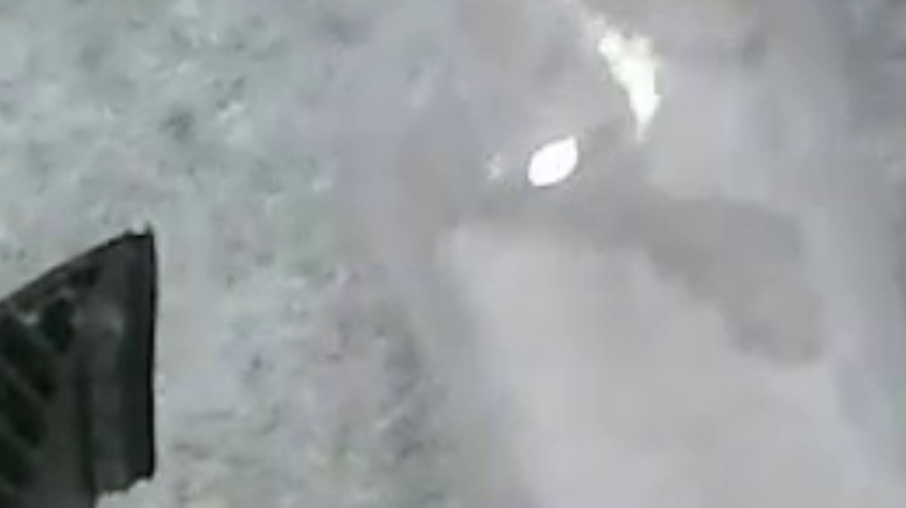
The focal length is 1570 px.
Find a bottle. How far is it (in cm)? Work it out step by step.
Location: (620, 215)
Endpoints: (450, 391), (872, 203)
Span in the image = √((872 − 450)² + (391 − 203)²) = 462 px
True span ≈ 4.9 cm
Depth = focal length × true span / span in the image = 1570 × 4.9 / 462 = 16.7 cm
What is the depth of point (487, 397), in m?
0.174
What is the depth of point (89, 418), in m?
0.117
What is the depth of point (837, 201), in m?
0.165
